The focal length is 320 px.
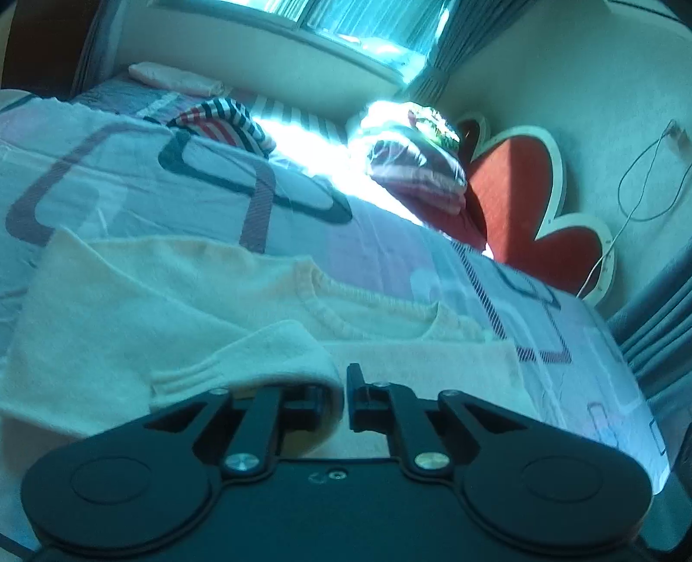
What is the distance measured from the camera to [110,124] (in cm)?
30.2

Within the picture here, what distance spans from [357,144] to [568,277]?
1.070m

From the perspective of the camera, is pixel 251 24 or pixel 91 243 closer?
pixel 91 243

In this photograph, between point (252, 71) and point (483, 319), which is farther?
point (252, 71)

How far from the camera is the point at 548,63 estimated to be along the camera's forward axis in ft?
3.801

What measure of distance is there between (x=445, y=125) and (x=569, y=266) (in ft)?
3.073

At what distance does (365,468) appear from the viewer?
5.9cm

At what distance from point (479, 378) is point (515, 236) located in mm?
1181

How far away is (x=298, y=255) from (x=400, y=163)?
1110 millimetres

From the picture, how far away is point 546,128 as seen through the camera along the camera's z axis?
1.203 meters

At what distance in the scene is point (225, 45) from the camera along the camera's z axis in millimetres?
1291

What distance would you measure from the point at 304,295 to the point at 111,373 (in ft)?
0.540

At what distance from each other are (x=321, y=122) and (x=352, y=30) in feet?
2.154

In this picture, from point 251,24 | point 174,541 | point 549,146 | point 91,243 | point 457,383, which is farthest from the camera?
point 251,24

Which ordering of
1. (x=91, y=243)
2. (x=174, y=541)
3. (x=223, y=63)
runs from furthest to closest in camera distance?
(x=223, y=63)
(x=91, y=243)
(x=174, y=541)

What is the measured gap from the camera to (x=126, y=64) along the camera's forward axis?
116.3 centimetres

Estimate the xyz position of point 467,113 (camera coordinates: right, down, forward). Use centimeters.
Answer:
(79.6, -111.2, 165.4)

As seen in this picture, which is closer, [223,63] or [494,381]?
[494,381]

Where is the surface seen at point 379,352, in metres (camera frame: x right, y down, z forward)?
(0.032, 0.047, 0.251)

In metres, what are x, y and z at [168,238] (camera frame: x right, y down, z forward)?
(-0.137, -0.044, 0.231)

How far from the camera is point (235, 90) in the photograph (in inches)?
56.14

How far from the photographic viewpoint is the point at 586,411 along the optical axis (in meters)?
0.384

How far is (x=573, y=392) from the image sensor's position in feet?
1.310
